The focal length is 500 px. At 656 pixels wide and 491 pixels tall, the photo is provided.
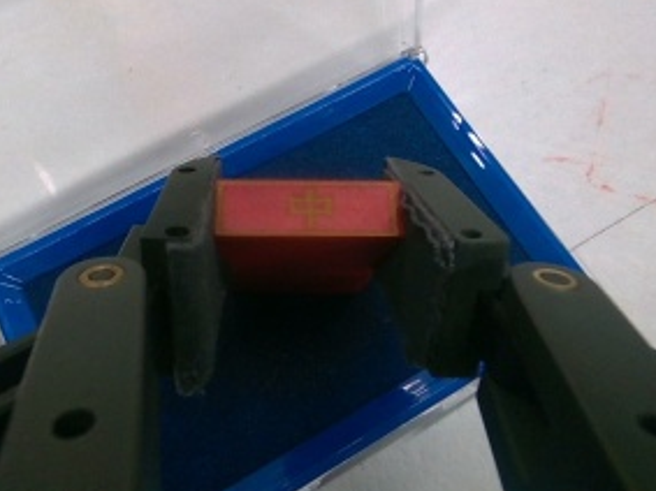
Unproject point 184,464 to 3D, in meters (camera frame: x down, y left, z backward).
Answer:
(0.049, 0.032, -0.109)

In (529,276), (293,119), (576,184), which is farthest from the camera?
(576,184)

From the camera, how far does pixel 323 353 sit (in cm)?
12.1

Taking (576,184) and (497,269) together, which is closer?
(497,269)

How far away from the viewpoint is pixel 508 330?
0.079 meters

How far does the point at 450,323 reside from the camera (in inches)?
3.45

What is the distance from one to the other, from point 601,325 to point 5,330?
0.398 feet

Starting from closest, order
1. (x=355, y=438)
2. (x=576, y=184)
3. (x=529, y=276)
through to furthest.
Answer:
(x=529, y=276)
(x=355, y=438)
(x=576, y=184)

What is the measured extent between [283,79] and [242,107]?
0.055ft

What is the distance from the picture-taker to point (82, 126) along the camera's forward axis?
0.150 meters

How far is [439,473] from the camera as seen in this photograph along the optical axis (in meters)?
0.129

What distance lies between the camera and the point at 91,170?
0.145m

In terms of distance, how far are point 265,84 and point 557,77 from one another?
0.309 feet

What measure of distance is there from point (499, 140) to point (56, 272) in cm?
13.3

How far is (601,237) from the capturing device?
155mm

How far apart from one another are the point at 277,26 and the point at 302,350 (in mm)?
111

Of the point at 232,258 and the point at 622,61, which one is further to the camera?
the point at 622,61

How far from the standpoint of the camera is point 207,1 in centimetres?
16.9

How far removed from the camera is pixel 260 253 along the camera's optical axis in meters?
0.100

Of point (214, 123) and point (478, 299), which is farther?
point (214, 123)

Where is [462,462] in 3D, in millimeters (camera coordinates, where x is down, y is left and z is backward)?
(54, -33, -130)

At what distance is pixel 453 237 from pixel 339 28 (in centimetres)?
11.4

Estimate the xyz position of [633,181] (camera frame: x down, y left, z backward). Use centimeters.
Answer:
(-1.9, -9.1, -16.2)
